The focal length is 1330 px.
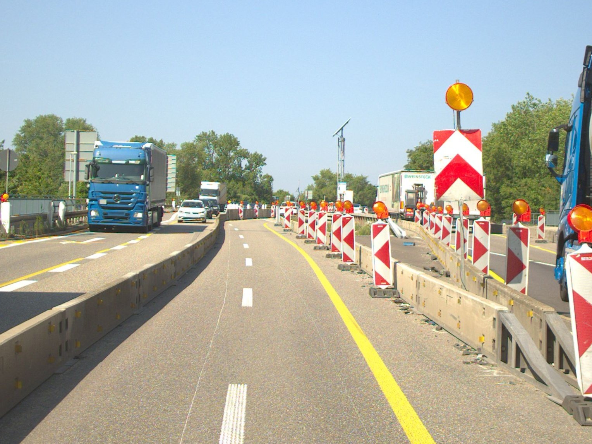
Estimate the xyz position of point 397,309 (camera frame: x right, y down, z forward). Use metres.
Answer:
(1.45, 1.23, 18.92)

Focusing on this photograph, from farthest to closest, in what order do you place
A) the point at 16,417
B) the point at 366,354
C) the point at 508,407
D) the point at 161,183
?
the point at 161,183
the point at 366,354
the point at 508,407
the point at 16,417

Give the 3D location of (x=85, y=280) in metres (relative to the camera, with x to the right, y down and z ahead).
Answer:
(-3.93, 1.08, 24.75)

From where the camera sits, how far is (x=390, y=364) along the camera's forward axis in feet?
41.2

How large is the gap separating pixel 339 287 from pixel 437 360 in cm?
1070

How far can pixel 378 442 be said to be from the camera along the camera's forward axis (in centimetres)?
844

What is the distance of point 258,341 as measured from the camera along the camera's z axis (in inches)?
569

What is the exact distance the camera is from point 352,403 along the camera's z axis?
1019 cm

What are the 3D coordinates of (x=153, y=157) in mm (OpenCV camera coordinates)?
(-6236, -2789, 57920)

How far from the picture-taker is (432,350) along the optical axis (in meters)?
13.8

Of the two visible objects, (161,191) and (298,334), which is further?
(161,191)

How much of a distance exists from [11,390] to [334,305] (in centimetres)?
1087

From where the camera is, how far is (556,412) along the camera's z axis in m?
9.77

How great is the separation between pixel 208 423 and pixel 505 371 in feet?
12.8

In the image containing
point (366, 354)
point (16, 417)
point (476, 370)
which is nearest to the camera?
point (16, 417)

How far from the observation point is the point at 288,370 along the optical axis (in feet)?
39.6

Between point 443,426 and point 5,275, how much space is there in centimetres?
1766

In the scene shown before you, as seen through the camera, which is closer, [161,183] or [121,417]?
[121,417]

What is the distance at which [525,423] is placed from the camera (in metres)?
9.28

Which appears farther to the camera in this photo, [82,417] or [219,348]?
[219,348]

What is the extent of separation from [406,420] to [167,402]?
186 cm

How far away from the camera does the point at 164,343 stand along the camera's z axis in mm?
14341

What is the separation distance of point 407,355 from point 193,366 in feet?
7.49
